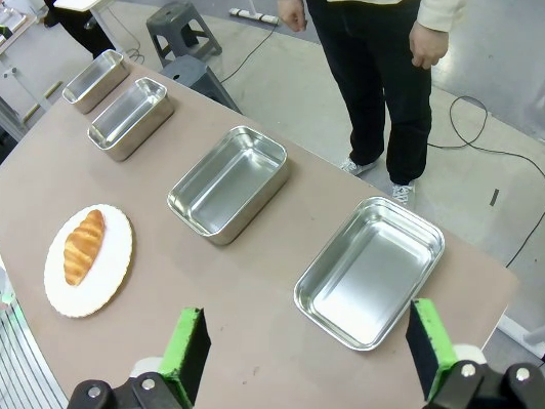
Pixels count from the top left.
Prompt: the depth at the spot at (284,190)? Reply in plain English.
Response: The camera sees the spot at (284,190) at a depth of 58.5 centimeters.

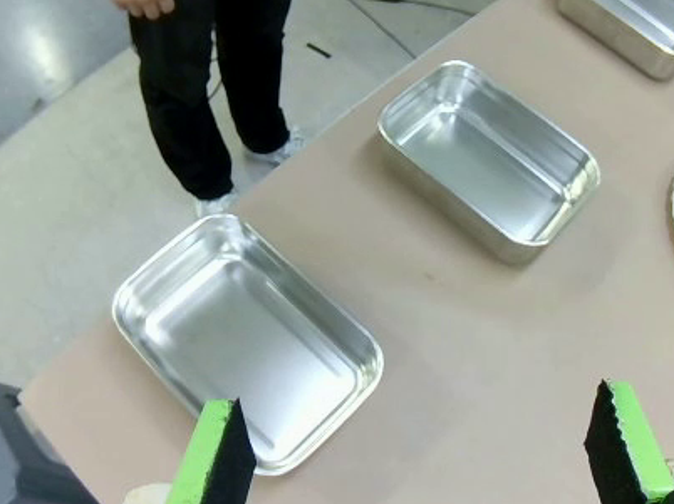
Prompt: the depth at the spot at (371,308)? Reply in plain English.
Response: The camera sees the spot at (371,308) at a depth of 50.0 centimeters.

